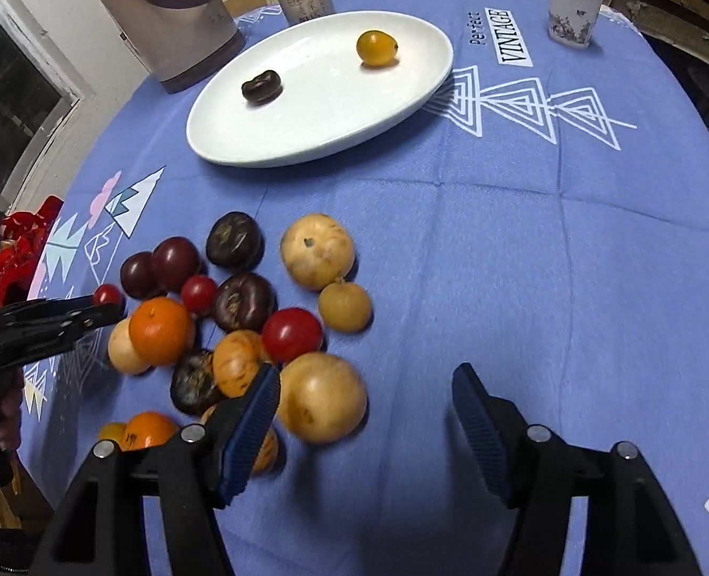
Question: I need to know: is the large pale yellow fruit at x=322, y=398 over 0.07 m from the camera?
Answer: Yep.

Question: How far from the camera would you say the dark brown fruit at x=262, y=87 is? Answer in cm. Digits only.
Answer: 26.1

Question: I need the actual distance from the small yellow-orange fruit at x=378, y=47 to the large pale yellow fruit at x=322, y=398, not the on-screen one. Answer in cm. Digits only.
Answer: 28.1

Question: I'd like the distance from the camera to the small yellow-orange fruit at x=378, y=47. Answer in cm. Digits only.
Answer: 23.2

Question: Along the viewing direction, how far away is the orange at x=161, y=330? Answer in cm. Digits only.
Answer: 17.5

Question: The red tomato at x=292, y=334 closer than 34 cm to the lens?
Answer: Yep.

